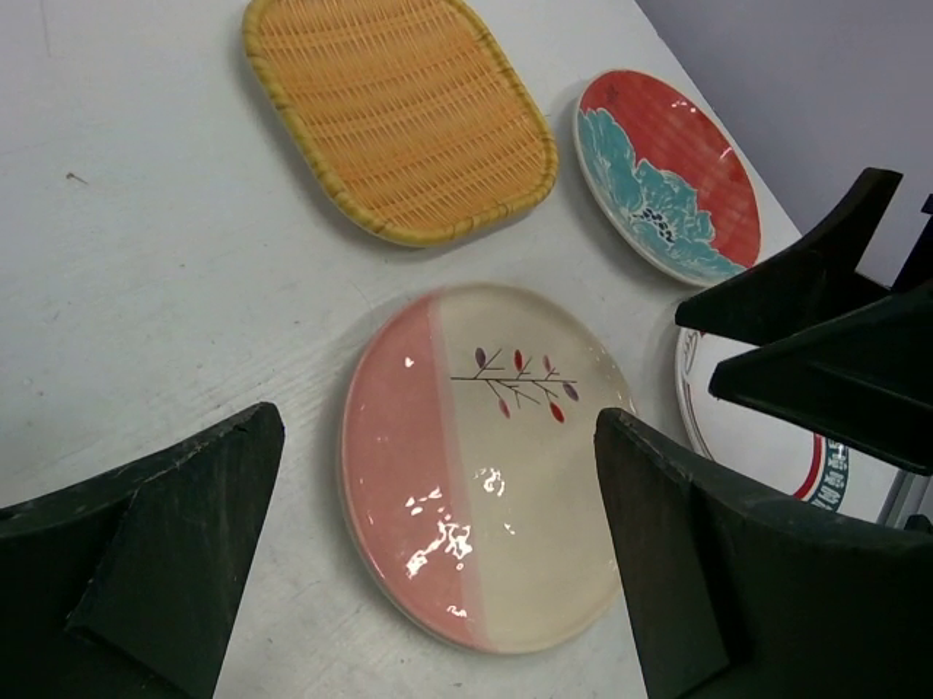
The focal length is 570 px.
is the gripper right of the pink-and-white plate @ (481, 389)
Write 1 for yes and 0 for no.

0

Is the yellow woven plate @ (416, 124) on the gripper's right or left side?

left

